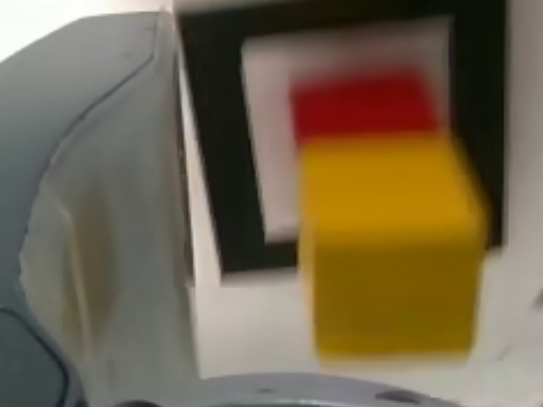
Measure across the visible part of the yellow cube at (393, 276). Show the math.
Real size ≈ 5.7 cm
Edges: (393, 136), (393, 355)
Size in the image = 355 - 136 = 219 px
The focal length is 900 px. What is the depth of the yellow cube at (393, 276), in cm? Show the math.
Distance from the camera = focal length × real size / size in the image = 900 × 5.7 / 219 = 23.4 cm
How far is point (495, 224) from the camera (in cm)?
29.8
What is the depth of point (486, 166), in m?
0.287
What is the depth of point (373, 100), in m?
0.266
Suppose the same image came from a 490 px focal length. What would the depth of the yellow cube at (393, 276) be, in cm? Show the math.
Distance from the camera = focal length × real size / size in the image = 490 × 5.7 / 219 = 12.8 cm
